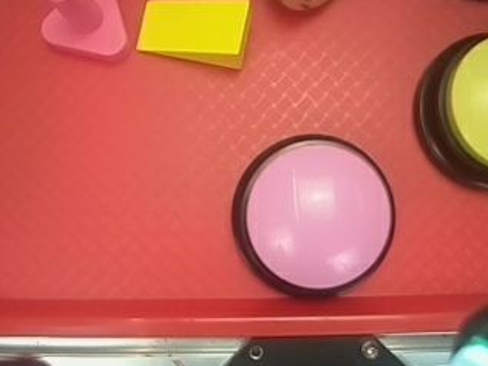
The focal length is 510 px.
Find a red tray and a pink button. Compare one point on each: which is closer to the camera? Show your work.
Red tray: pixel (81, 215), depth ≈ 28.4 cm
Pink button: pixel (314, 215), depth ≈ 25.0 cm
Comparison: 25.0 < 28.4
Answer: pink button
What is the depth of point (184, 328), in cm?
26.8
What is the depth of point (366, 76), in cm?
28.7
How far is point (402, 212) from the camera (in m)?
0.285
